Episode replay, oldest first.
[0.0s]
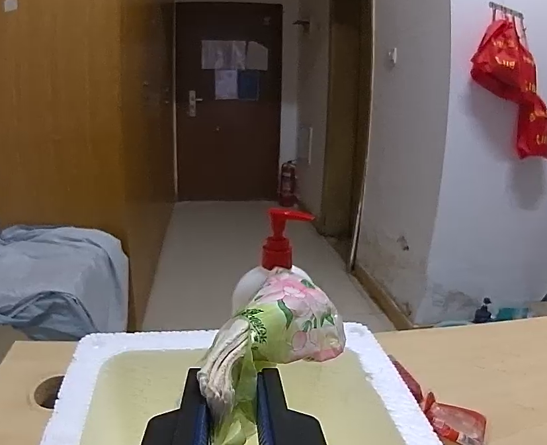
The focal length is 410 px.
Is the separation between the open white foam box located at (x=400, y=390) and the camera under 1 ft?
Yes.
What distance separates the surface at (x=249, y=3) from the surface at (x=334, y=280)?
Approx. 9.4 ft.
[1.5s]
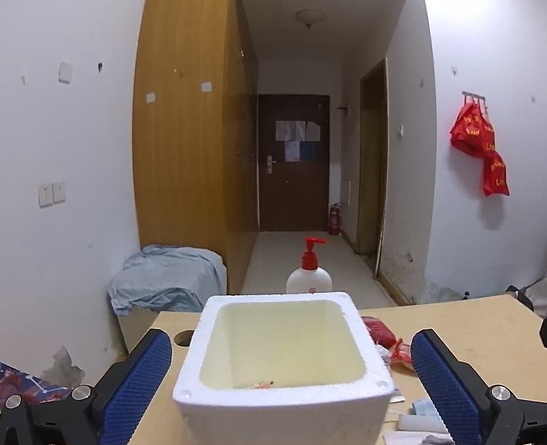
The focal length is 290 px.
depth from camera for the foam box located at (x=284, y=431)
Approx. 0.6 ft.
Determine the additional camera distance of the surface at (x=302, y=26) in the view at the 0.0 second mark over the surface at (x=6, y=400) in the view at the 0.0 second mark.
Approx. 10.8 ft.
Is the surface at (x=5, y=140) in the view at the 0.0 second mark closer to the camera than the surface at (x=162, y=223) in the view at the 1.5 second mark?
Yes.
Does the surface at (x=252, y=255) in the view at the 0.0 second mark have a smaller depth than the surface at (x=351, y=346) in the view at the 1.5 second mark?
No.
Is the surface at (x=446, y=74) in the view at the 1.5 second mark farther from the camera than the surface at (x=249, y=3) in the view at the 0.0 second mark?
No.
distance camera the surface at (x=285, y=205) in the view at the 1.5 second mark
Approx. 13.9 ft.
